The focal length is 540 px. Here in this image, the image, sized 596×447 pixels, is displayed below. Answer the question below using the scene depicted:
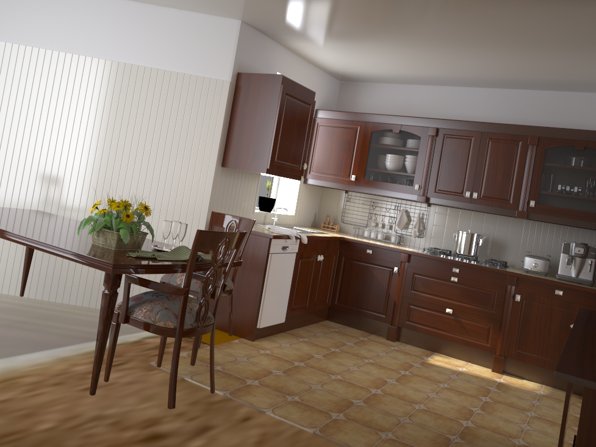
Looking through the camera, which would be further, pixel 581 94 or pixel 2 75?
pixel 581 94

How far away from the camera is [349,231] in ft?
18.8

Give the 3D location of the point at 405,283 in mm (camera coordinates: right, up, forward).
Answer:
(954, -530, 4827)

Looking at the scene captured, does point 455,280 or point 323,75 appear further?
point 323,75

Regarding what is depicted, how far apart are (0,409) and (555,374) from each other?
2.27 metres

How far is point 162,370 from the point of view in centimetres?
325

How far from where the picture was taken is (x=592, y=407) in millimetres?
2264

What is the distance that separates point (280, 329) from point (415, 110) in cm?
260

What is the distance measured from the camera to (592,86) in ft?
14.6

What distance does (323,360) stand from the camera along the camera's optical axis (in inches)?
156

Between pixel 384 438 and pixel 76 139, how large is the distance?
10.2ft

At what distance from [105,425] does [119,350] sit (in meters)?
1.02

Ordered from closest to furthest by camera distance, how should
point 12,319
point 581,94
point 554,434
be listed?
1. point 554,434
2. point 12,319
3. point 581,94

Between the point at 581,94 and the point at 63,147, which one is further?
the point at 581,94

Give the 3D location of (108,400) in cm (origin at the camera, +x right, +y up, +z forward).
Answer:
(-93, -87, 274)

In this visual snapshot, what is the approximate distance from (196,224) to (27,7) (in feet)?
7.15

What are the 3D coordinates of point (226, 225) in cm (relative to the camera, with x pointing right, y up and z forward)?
(-47, -1, 351)

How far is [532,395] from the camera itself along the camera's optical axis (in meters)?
3.98

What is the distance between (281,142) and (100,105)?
1.47 metres

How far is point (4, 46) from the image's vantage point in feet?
13.6

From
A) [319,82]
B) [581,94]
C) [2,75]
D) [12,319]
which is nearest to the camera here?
[12,319]

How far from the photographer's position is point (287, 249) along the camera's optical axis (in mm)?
4306

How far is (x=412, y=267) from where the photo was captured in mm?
4802
